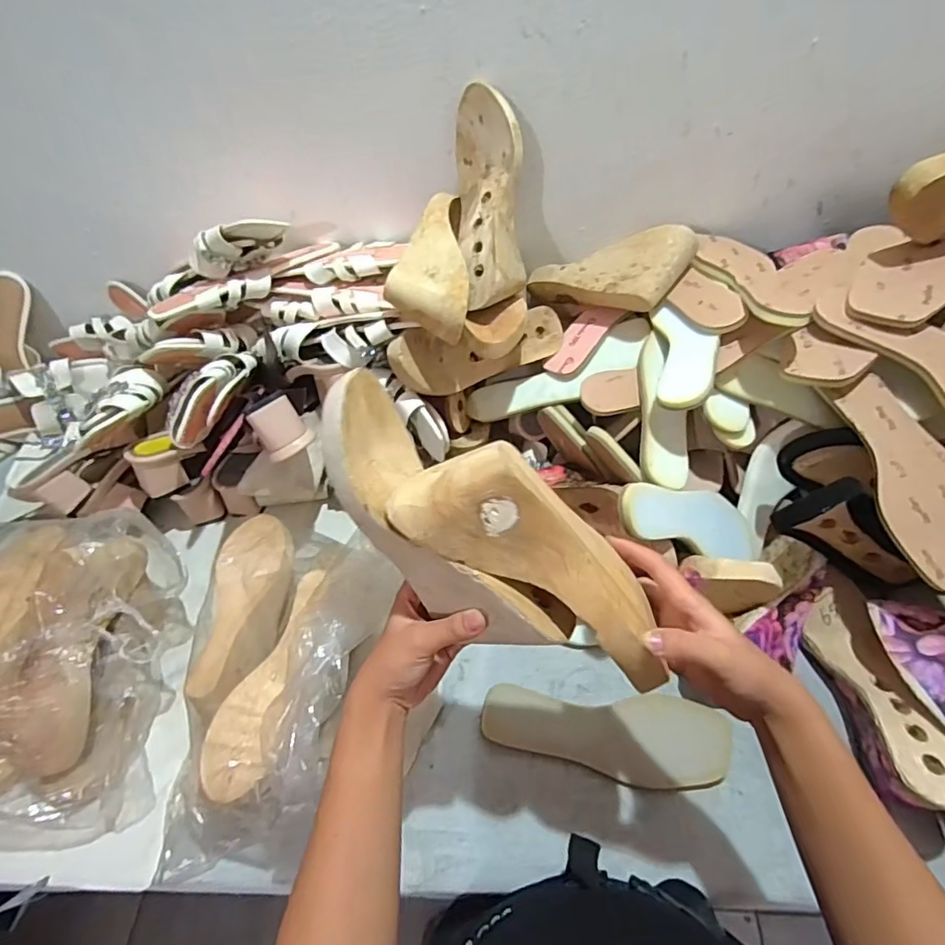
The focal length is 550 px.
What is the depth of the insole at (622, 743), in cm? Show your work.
Edge pixels: (480, 731), (732, 746)
Physical size: about 25.1 cm
Size in the image = sqrt((732 - 480)^2 + (746 - 731)^2) = 252 px
Depth = focal length * physical size / size in the image = 550 * 25.1 / 252 = 54.8 cm
